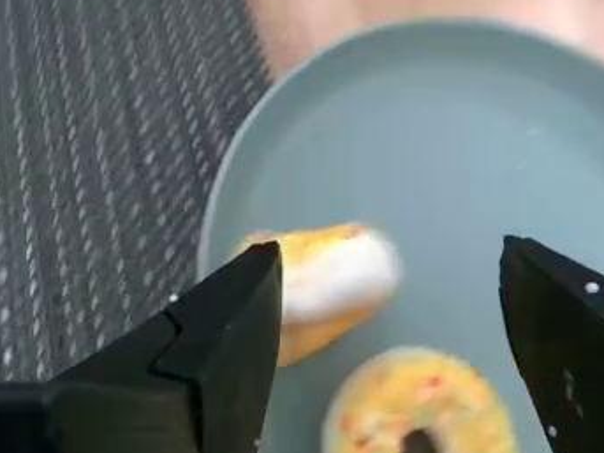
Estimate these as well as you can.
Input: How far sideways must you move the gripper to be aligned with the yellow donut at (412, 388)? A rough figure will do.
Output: Right by 1 cm
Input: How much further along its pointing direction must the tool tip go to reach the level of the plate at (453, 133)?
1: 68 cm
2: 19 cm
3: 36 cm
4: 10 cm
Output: 4: 10 cm
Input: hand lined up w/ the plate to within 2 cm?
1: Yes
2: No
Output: 2: No
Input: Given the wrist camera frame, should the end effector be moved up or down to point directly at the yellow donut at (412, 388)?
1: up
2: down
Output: 2: down
